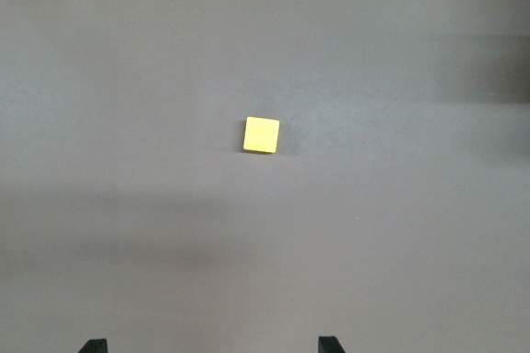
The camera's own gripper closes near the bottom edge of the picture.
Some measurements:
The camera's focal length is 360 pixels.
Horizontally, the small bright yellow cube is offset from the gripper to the right.
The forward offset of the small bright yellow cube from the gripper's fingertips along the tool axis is 398 mm.
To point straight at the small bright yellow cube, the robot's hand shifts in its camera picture up.
